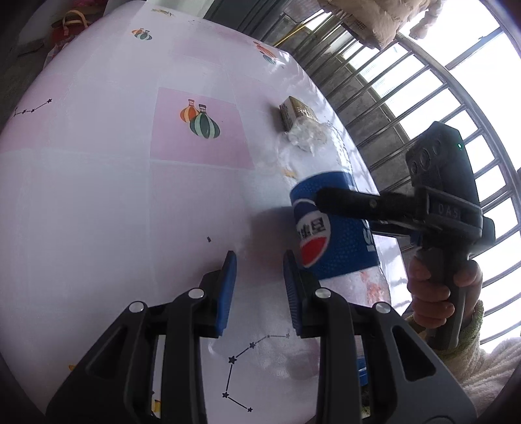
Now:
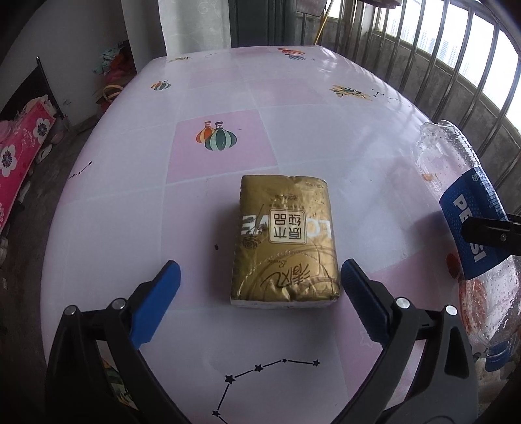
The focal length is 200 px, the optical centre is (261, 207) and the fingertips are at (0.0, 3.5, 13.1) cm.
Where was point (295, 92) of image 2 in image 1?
[267, 98]
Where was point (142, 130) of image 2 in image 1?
[118, 80]
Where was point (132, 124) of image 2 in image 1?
[106, 67]
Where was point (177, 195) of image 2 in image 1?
[164, 176]
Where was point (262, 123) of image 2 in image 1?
[242, 123]
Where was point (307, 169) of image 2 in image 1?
[279, 182]
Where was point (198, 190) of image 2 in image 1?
[185, 177]
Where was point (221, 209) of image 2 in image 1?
[210, 203]
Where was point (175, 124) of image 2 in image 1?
[157, 88]
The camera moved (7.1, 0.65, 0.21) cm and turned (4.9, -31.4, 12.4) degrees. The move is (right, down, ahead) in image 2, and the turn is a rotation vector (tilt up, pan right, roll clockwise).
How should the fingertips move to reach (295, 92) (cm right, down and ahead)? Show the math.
Same point in image 1: (267, 98)
Lens distortion: too large to triangulate
Depth ≈ 24.3 cm
Right of the camera ≈ 4.8 cm
Down from the camera ≈ -16.0 cm
Offset = (right, down, depth) - fingertips = (4.8, -16.0, 24.3) - (0.0, 3.5, 13.1) = (4.8, -19.5, 11.2) cm
Between the fingers? no
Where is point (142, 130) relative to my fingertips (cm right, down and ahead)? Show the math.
Same point in image 1: (118, 80)
Lens distortion: too large to triangulate
Depth ≈ 19.6 cm
Right of the camera ≈ -14.3 cm
Down from the camera ≈ -9.2 cm
Offset = (right, down, depth) - fingertips = (-14.3, -9.2, 19.6) - (0.0, 3.5, 13.1) = (-14.3, -12.7, 6.5) cm
Between the fingers? no
